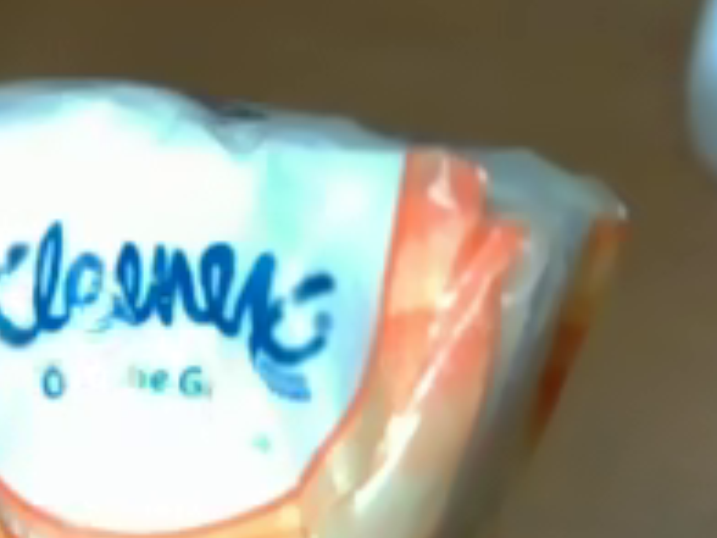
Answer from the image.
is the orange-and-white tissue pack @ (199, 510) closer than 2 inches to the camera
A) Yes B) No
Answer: B)
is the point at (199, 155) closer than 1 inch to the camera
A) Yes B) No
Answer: B)
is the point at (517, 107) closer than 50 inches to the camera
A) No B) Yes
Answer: B)
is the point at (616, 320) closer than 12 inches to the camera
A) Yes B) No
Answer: B)
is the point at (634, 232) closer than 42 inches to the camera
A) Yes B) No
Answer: A)
